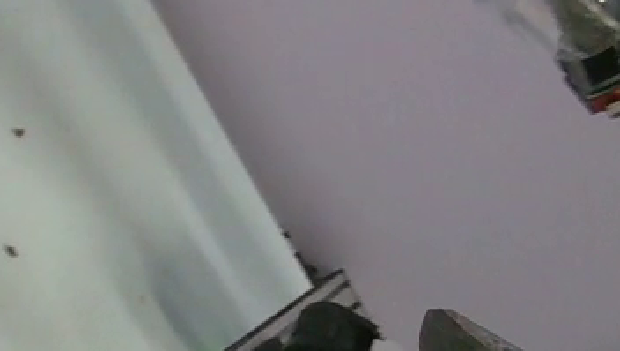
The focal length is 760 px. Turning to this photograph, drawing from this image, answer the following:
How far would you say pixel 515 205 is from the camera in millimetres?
895

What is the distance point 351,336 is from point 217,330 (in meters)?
0.164

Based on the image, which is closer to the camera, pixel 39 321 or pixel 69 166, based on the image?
pixel 39 321

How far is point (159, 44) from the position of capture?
923mm

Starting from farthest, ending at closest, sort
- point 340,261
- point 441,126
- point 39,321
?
1. point 340,261
2. point 441,126
3. point 39,321

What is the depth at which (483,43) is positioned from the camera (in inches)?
34.56

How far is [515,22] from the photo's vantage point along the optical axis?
403mm

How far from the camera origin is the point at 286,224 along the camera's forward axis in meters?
1.017

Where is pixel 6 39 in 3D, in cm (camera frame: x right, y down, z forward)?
(-29.2, -13.1, 70.5)

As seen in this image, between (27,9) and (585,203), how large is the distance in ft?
2.060

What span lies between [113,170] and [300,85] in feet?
1.034

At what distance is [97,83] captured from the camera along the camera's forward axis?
2.583 ft

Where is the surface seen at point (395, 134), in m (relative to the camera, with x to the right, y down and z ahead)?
(0.099, -0.047, 0.937)

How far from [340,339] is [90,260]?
231 mm

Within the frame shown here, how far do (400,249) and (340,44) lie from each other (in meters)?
0.262

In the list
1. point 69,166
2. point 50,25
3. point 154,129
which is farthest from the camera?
point 154,129

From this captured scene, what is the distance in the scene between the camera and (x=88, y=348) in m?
0.605

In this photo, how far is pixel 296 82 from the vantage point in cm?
97.6

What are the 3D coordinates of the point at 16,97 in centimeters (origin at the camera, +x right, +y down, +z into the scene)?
(-27.2, -7.2, 67.8)

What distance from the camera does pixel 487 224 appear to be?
0.913 meters

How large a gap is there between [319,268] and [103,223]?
1.260ft

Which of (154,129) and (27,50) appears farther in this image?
(154,129)

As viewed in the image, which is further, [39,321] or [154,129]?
[154,129]
